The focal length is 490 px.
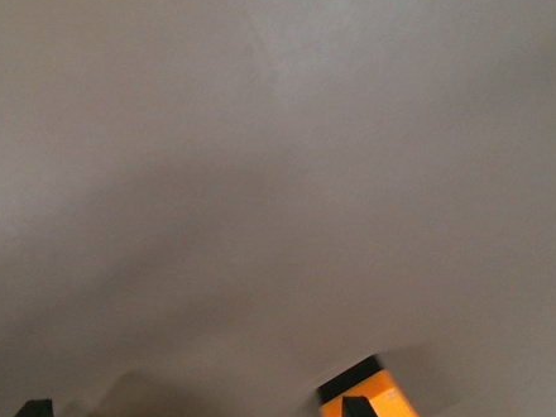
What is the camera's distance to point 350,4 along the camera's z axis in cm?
42.4

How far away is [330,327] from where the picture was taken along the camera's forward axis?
483 millimetres

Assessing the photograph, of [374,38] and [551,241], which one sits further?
[551,241]

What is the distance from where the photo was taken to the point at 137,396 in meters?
0.483

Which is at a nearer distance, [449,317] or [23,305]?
[23,305]

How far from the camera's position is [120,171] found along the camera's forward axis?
0.437 m

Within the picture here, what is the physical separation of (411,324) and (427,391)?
0.255 feet

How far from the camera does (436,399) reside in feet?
1.669

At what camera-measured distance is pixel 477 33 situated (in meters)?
0.436

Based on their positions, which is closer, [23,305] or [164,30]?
[164,30]

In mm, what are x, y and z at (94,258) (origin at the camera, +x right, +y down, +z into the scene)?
(-176, 48, 451)

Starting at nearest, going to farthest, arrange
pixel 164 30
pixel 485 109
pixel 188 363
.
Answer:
pixel 164 30
pixel 485 109
pixel 188 363

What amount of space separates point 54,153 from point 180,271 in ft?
0.518

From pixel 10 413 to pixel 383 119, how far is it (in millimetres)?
474

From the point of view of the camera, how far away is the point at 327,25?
1.397 ft

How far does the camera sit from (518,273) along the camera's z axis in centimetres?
48.6

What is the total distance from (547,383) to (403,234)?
223 mm

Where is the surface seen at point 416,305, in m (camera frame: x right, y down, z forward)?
(0.133, 0.094, 0.485)

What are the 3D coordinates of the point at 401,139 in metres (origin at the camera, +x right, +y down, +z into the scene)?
(0.109, -0.061, 0.450)

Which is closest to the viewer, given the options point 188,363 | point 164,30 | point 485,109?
point 164,30

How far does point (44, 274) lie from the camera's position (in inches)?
17.73

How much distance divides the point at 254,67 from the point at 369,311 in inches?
9.98

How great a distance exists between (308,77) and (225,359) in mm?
280
